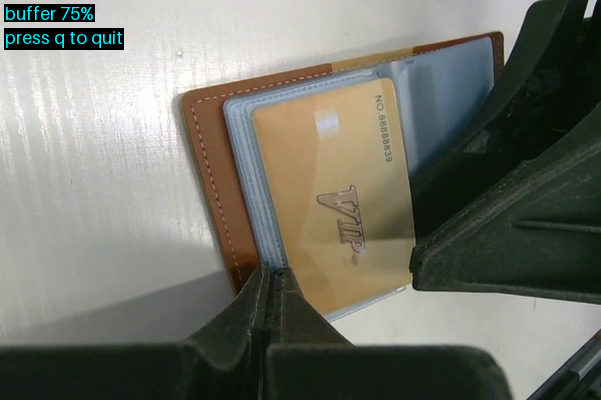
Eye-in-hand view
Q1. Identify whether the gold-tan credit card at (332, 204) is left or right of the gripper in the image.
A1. right

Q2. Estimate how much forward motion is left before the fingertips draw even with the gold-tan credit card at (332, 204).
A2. 2.0 centimetres

